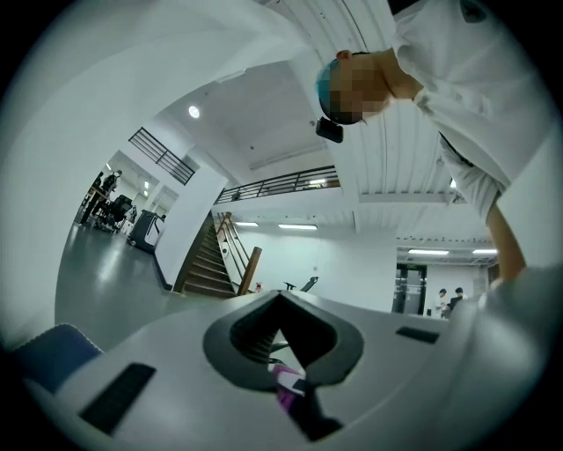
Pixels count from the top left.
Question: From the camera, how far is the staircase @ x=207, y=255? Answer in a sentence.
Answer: The camera sees the staircase @ x=207, y=255 at a depth of 2.8 m.

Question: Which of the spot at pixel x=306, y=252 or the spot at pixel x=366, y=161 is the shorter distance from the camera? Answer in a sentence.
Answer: Of the spot at pixel x=306, y=252 and the spot at pixel x=366, y=161, the lower depth value goes to the spot at pixel x=366, y=161.

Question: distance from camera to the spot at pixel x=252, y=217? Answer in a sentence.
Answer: The camera is separated from the spot at pixel x=252, y=217 by 4.5 m.

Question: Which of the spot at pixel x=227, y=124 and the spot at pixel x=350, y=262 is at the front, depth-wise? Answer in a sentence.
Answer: Between the spot at pixel x=227, y=124 and the spot at pixel x=350, y=262, the one more in the foreground is the spot at pixel x=350, y=262.

